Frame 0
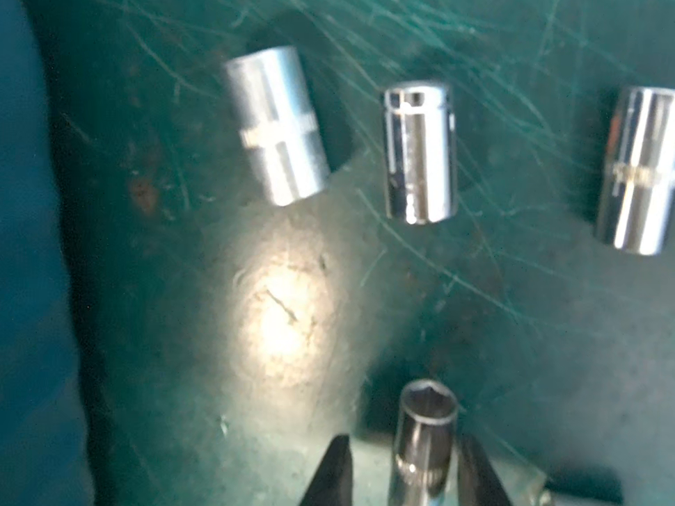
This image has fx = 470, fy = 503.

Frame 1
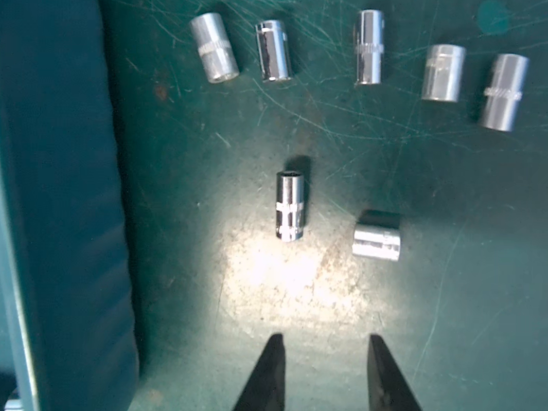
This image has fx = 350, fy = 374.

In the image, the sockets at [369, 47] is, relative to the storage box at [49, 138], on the right.
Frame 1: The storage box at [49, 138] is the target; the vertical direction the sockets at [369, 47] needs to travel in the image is down.
